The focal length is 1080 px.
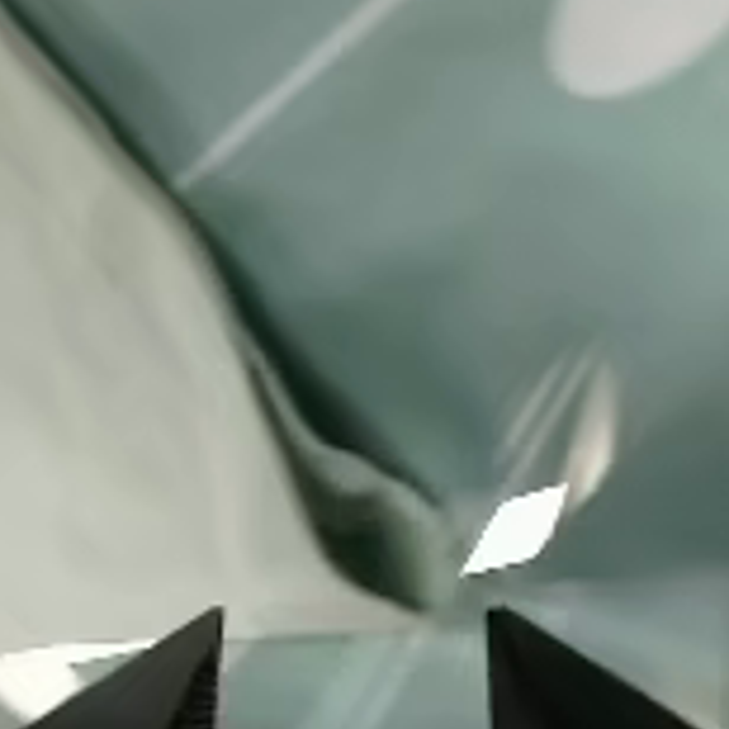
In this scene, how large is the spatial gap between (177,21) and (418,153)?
36 millimetres

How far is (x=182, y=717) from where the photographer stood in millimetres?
155

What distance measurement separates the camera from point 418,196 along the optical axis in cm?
14.1

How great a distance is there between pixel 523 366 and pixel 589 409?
1.1 centimetres

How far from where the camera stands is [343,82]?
136mm

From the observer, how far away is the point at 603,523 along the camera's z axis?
6.38 inches

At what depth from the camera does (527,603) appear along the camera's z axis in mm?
182

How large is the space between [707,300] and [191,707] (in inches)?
3.75

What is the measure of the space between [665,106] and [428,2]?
0.094 feet

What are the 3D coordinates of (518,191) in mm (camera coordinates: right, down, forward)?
(19, -21, 134)

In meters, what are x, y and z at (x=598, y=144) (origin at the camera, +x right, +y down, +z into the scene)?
(0.026, -0.025, 0.125)

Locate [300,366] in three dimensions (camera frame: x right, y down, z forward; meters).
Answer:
(-0.010, 0.000, 0.172)

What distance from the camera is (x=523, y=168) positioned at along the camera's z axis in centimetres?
13.1

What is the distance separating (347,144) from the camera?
5.56 inches

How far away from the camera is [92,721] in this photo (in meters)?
0.139

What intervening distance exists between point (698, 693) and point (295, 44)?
119mm

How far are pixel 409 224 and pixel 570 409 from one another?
0.034 metres

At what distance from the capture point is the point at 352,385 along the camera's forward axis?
0.556 ft
